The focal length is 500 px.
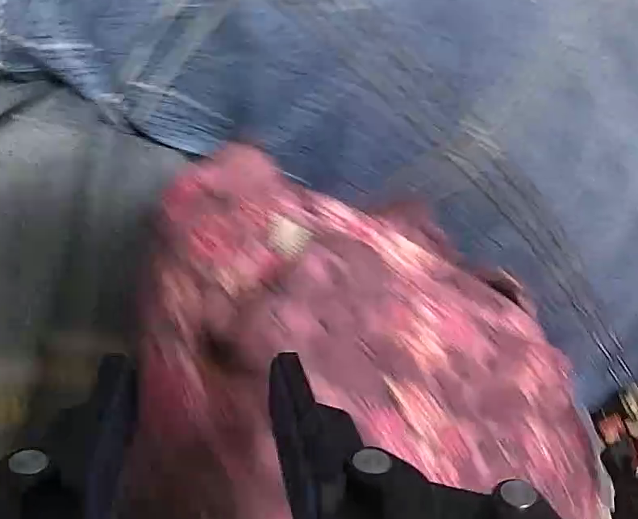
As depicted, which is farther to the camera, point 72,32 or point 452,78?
point 452,78

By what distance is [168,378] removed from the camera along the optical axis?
13.0 centimetres

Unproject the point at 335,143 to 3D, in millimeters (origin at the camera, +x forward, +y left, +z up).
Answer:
(223, -9, 53)

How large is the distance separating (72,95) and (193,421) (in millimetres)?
128

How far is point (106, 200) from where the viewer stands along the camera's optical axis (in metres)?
0.160

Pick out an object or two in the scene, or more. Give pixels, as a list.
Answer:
- small pink floral garment (355, 356)

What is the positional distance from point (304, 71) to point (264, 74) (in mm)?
16

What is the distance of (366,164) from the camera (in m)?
0.235

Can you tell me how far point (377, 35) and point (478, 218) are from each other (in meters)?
0.131

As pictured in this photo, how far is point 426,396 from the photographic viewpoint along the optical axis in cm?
18.3

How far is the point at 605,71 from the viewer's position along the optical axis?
21.9 centimetres

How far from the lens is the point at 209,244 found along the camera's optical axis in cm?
14.7

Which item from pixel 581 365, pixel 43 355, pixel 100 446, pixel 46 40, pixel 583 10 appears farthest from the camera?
pixel 581 365

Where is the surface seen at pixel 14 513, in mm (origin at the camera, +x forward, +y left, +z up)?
(57, 43, -39)

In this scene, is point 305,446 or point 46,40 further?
point 46,40

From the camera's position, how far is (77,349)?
0.134 metres

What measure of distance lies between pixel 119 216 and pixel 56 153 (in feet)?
0.104

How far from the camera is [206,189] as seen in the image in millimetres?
153
